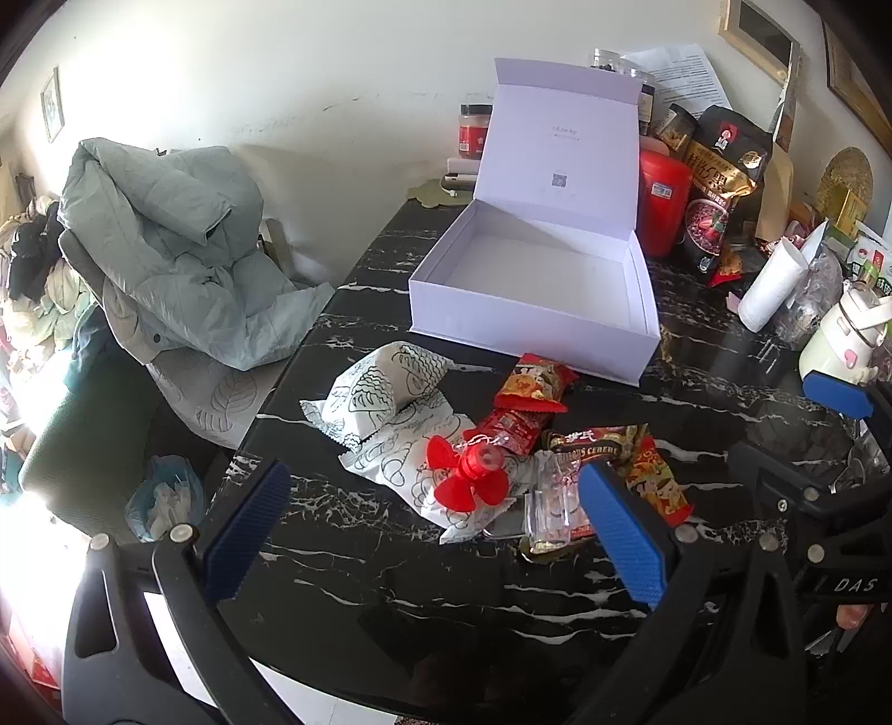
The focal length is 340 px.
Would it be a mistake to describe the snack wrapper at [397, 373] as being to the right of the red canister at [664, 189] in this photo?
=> yes
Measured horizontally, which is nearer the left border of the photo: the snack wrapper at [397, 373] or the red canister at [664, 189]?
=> the snack wrapper
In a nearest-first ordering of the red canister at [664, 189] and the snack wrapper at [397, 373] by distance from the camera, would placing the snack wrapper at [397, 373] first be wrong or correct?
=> correct
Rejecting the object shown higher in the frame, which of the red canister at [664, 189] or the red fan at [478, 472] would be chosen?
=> the red fan
